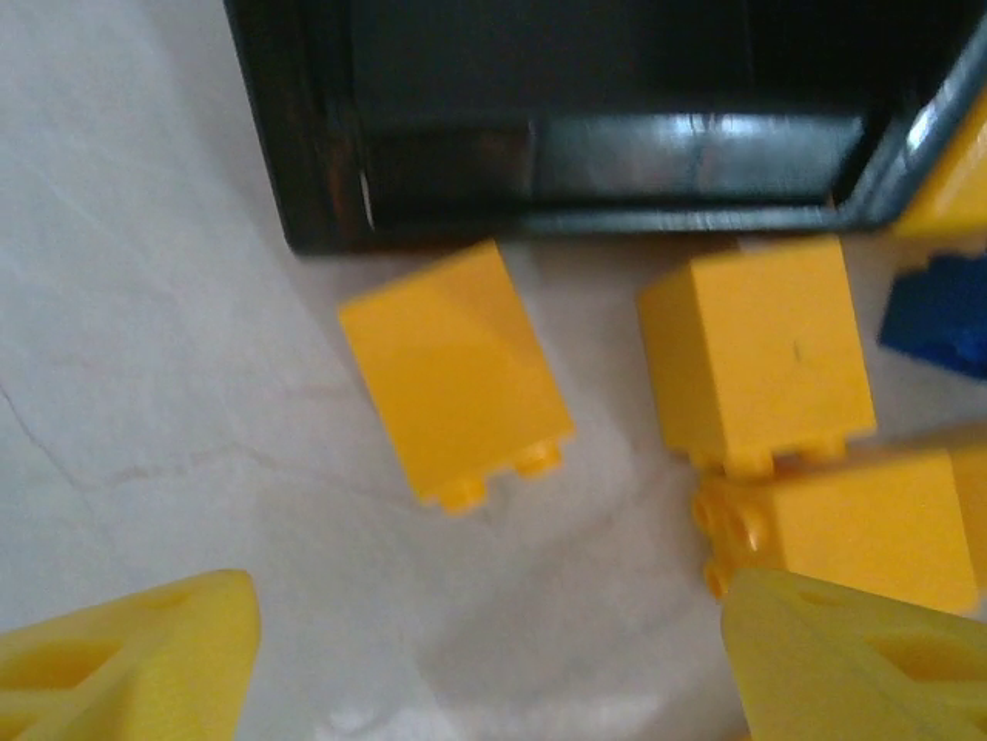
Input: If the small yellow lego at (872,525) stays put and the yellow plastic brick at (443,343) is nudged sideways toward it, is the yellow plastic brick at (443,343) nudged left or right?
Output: right
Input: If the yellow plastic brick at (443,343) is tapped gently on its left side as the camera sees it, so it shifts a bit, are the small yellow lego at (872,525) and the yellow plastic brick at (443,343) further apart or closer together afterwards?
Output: closer together
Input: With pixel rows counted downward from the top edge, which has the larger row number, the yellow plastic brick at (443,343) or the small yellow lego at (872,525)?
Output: the small yellow lego
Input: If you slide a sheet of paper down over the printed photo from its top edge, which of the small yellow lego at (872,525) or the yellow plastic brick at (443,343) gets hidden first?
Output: the yellow plastic brick
